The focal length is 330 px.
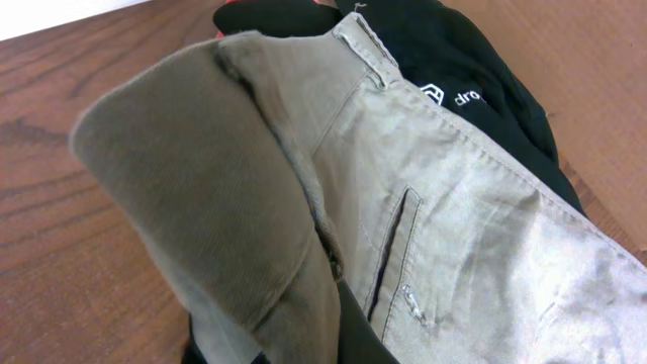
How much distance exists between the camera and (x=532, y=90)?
0.302m

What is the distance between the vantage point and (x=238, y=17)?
24.8 centimetres

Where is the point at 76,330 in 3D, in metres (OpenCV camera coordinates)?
(-0.143, 0.087, 0.190)

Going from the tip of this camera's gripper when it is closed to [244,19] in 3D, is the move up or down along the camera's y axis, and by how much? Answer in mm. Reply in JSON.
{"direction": "up", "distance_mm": 157}

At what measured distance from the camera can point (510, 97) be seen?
11.01 inches

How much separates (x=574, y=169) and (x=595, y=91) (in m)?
0.081

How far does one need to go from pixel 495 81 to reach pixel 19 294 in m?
0.365

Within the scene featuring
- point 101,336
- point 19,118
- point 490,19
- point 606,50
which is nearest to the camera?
point 101,336

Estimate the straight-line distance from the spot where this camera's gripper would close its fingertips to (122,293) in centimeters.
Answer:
16.5

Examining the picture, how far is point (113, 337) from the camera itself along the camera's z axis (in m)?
0.193

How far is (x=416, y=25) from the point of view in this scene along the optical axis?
278 mm

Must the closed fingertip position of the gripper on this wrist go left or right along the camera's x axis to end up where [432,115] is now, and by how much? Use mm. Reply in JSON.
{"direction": "right", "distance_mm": 85}

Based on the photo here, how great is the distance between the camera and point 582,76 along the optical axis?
10.50 inches

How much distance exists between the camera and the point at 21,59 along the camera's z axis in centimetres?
23.3

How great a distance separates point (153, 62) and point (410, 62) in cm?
20.6

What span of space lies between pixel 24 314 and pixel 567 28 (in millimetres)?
422

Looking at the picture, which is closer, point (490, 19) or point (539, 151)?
point (539, 151)

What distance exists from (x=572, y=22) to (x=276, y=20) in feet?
0.758

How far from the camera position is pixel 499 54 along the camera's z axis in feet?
1.007

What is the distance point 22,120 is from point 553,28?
0.403m

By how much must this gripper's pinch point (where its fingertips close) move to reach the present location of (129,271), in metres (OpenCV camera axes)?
(-0.120, 0.022, 0.111)

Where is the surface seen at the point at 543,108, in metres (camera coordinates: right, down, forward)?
(0.198, -0.064, 0.289)

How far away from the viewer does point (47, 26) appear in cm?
24.3

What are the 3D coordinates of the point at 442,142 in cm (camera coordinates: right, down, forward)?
(9.2, -2.9, 24.8)

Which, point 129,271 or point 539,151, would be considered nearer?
point 129,271

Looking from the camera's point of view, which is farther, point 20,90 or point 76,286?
point 20,90

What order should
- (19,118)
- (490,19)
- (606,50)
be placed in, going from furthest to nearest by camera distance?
(490,19) → (606,50) → (19,118)
